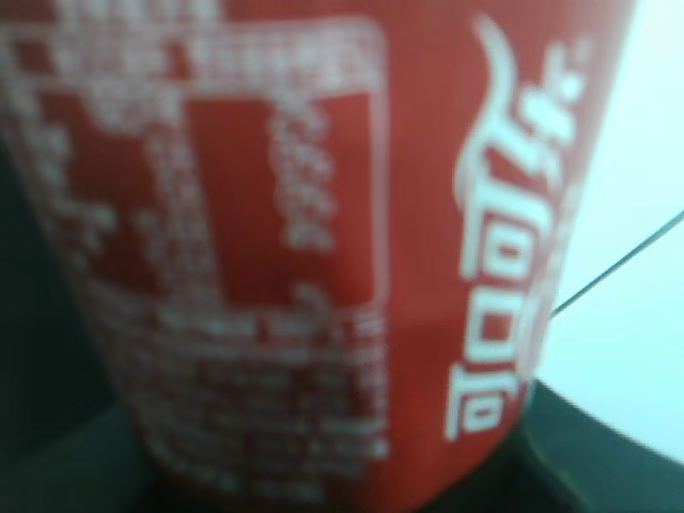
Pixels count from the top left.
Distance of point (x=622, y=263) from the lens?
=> 30.1 centimetres
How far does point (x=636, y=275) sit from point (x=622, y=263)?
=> 1.1 centimetres
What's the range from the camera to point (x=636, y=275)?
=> 30.2 centimetres
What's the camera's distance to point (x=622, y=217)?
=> 28.7 centimetres
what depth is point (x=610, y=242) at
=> 29.5 centimetres
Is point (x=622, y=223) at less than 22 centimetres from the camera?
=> no
